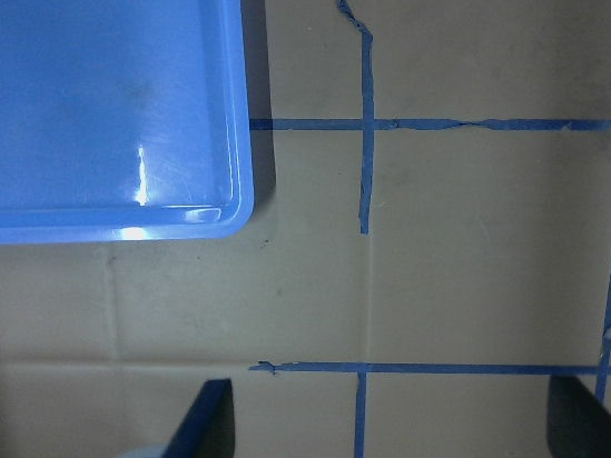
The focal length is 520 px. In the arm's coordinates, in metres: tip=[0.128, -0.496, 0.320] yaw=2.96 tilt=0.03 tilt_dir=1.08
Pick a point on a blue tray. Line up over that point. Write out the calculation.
Blue tray: at (120, 140)
Going straight down, the gripper lands at: (366, 215)
Offset right in the picture ~ -0.222 m
Offset up in the picture ~ 0.073 m
Picture right, in the arm's axes = (cos(yaw), sin(yaw)) = (cos(2.96), sin(2.96)) = (-0.984, 0.181)
Picture up, in the arm's axes = (-sin(yaw), cos(yaw)) = (-0.181, -0.984)
Move = offset right * picture right + offset up * picture up = -0.222 * (-0.984, 0.181) + 0.073 * (-0.181, -0.984) = (0.205, -0.112) m
Goal = tip + move = (0.128, -0.496) + (0.205, -0.112) = (0.333, -0.608) m
Length of the move = sqrt(0.205**2 + (-0.112)**2) = 0.234 m
Lined up before the move (within 0.02 m)? 0.234 >= 0.02, so no
